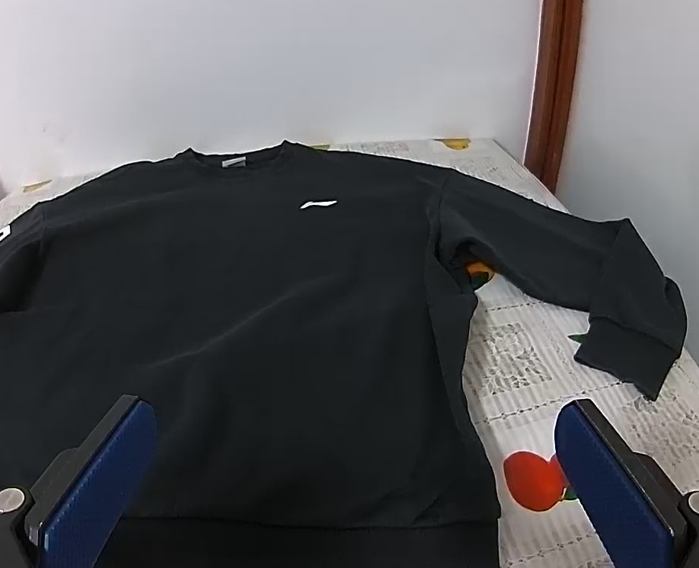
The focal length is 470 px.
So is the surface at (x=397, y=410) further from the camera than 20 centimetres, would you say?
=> Yes.
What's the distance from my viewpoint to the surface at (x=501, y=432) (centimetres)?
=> About 34.5 centimetres.
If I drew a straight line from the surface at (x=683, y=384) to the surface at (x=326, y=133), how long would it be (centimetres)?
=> About 63.4 centimetres.
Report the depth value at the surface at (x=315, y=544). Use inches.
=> About 10.9 inches.
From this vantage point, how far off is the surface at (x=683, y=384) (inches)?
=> About 14.4 inches.
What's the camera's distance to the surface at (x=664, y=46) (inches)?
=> About 18.4 inches.
